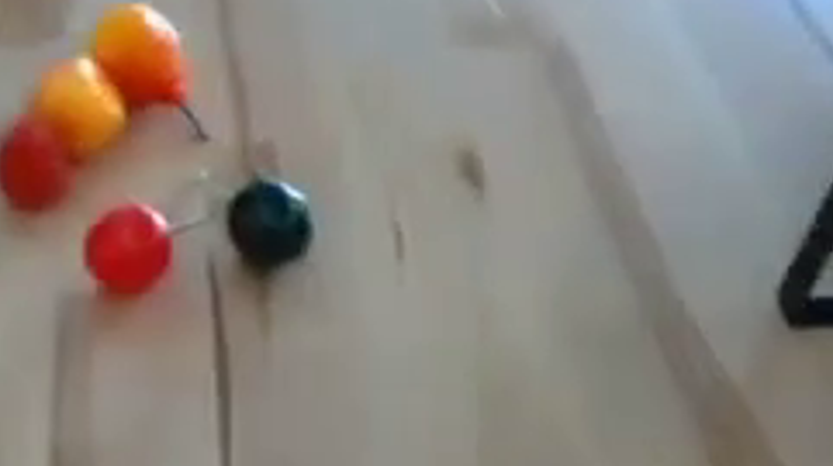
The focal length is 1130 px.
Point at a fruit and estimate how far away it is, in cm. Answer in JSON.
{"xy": [129, 236], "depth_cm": 30.8}
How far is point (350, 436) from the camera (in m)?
0.286
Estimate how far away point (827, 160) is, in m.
0.355
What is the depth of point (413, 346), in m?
0.306
